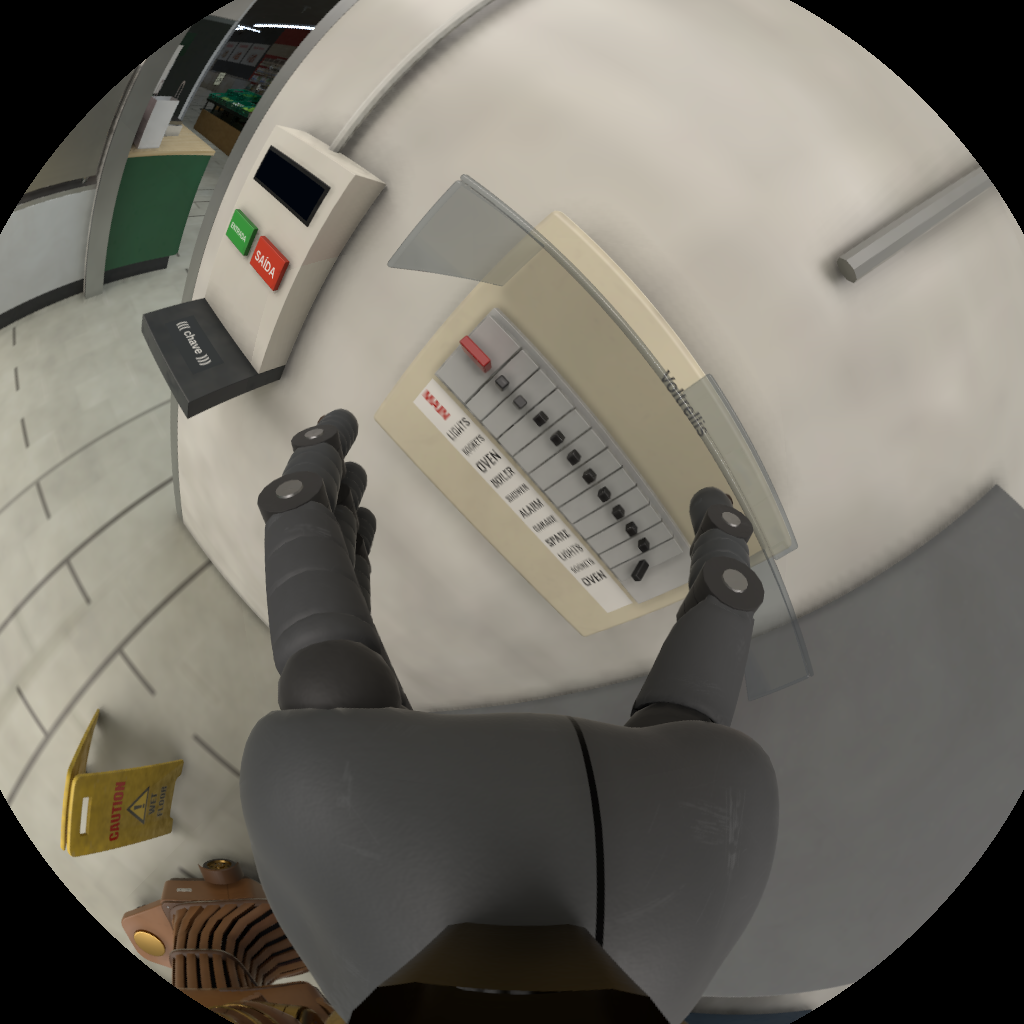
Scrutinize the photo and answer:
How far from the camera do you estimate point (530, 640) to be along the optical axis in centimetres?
52.2

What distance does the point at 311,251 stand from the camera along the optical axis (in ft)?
0.82

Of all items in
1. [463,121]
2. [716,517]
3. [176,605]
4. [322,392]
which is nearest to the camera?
[716,517]

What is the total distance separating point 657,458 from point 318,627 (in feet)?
0.80

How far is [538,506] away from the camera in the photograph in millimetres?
294

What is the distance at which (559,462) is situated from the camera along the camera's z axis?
0.834 feet

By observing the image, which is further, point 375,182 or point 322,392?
point 322,392

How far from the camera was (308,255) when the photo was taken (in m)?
0.25

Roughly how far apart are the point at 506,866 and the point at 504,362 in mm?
247

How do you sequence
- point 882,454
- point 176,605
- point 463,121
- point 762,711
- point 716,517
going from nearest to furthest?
point 716,517, point 463,121, point 882,454, point 762,711, point 176,605

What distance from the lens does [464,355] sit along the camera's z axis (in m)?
0.23

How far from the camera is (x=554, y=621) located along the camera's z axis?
0.48m

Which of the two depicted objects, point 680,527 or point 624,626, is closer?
point 680,527

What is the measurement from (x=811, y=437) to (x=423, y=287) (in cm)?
40.7

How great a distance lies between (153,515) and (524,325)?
1531 millimetres

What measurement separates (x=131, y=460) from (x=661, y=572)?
1792 millimetres

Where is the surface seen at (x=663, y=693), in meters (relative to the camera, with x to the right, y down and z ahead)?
(0.031, 0.037, 0.061)

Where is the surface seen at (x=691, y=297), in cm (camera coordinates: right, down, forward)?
(15.0, -17.9, 22.8)

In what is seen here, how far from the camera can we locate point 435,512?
0.44 metres

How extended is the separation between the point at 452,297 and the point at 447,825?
1.187 ft

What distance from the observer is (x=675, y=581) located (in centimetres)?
28.1

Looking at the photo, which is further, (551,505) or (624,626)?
(624,626)

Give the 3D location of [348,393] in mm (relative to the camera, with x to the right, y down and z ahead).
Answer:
(-204, -148, 389)
